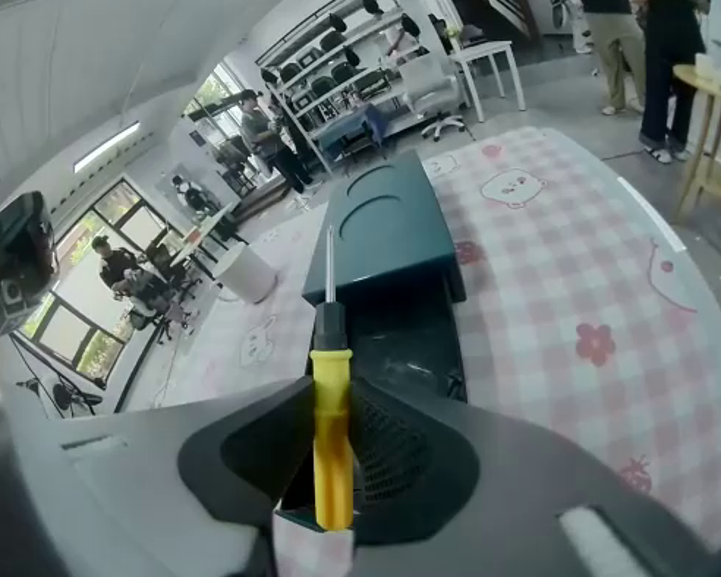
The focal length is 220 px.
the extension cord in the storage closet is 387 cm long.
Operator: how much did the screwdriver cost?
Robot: i can't tell its price from the photo.
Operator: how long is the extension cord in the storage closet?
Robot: it's 387 cm long.
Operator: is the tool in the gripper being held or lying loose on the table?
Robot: it's being held between the gripper's dark fingers.
Operator: Point (485, 196) — depth?
Robot: approximately 0.9 feet
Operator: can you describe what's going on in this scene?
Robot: a gripper is holding a yellow and black screwdriver over a table with a pink and white checked cloth, where a dark teal box-like object sits. behind it is a bright room with shelves, chairs, small tables and several people standing or sitting around.
